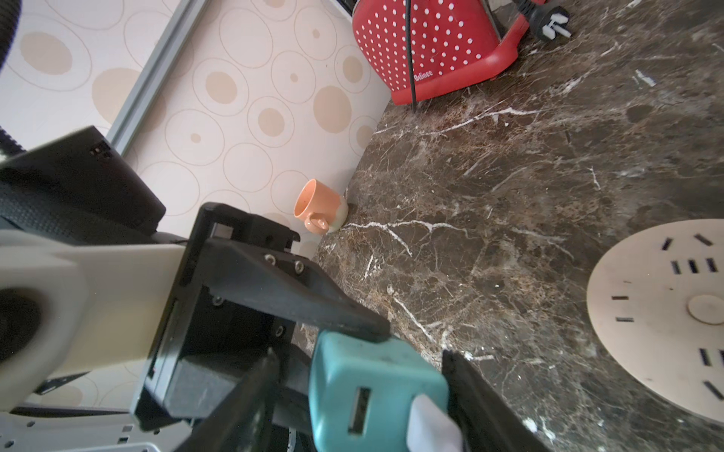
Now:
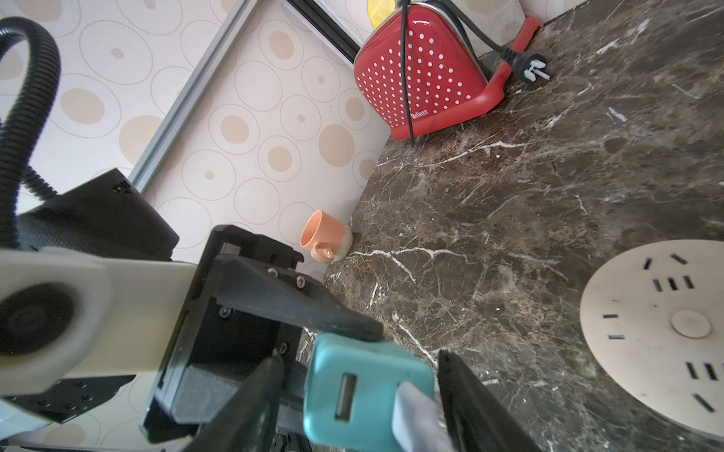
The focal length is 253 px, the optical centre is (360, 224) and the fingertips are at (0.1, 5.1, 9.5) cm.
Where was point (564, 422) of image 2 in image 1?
[559, 400]
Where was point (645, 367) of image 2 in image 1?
[654, 351]
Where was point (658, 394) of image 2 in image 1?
[665, 379]
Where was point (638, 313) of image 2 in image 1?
[651, 296]
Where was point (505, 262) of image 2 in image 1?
[507, 238]
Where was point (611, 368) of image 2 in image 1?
[616, 350]
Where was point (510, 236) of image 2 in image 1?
[514, 211]
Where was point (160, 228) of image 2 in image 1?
[144, 198]
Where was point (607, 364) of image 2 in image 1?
[612, 347]
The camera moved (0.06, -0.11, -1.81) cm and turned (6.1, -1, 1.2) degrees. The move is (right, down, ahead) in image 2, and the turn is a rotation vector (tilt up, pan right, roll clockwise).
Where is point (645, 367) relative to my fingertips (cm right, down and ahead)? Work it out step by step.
Same point in image 1: (654, 351)
Lens distortion: small
Corrected for the turn = (654, 351) rotated by (-6.1, 1, -1.2) degrees = (687, 383)
Parallax in x = 687 - 645 = 42 px
Pixels from centre = 687 - 360 = 327 px
Depth = (focal length · move right - pixels from centre · move ahead) / parallax = (253 · 0.06 - 327 · (-1.81)) / 42 = (15.18 - (-591.87)) / 42 = 607.05 / 42 = 14.5 cm
Right of the camera ≈ 16.4 cm
Down from the camera ≈ 7.6 cm
From the fingertips = (right, down, depth) - fingertips = (16.4, 7.6, 14.5) - (0.1, 5.1, 9.5) = (16.3, 2.5, 5.0) cm
Would closing now pinch that exact spot? no
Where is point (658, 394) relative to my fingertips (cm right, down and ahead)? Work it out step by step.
Same point in image 1: (665, 379)
Lens distortion: small
Corrected for the turn = (665, 379) rotated by (-6.1, 1, -1.2) degrees = (704, 416)
Parallax in x = 704 - 658 = 46 px
Pixels from centre = 704 - 360 = 344 px
Depth = (focal length · move right - pixels from centre · move ahead) / parallax = (253 · 0.06 - 344 · (-1.81)) / 46 = (15.18 - (-622.64)) / 46 = 637.82 / 46 = 13.9 cm
Right of the camera ≈ 16.4 cm
Down from the camera ≈ 8.7 cm
From the fingertips = (right, down, depth) - fingertips = (16.4, 8.7, 13.9) - (0.1, 5.1, 9.5) = (16.3, 3.6, 4.4) cm
Would closing now pinch that exact spot? no
